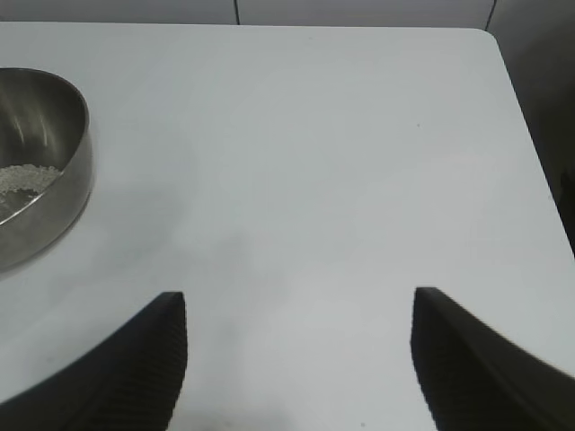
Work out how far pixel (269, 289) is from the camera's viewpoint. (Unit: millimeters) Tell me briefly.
The depth is 375 millimeters.
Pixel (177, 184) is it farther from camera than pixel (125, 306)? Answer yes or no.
yes
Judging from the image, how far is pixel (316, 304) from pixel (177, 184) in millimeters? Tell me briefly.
Around 182 millimeters, point to point.
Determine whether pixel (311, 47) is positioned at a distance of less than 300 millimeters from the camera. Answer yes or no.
no
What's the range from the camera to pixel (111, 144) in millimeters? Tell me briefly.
Somewhere near 480 millimeters.
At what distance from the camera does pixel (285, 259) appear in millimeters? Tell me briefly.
I'd estimate 392 millimeters.
